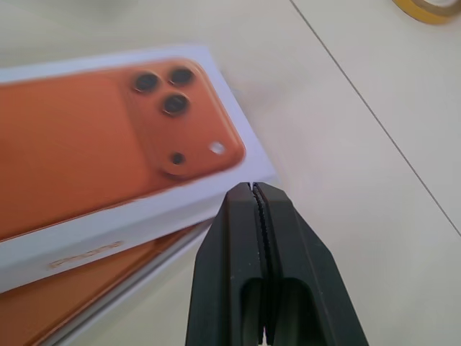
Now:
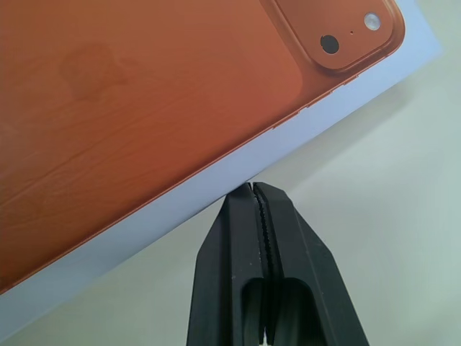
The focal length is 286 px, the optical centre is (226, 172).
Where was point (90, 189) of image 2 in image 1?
out of view
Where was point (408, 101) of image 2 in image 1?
hidden
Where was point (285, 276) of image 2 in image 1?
on the gripper
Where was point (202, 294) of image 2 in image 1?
on the gripper
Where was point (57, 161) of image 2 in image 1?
out of view
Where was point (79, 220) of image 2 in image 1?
out of view
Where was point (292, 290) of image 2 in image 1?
on the gripper
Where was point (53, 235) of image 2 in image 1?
out of view
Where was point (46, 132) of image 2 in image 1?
out of view
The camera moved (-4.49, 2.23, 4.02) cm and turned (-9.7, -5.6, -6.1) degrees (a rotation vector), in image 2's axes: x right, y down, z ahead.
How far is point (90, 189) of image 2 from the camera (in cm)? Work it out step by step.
Match in image 1: out of view, so can't triangulate
Depth by eye ≈ 8.8 cm
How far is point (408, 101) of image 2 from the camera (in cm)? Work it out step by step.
Match in image 1: hidden, so can't triangulate
Depth by eye ≈ 14.8 cm
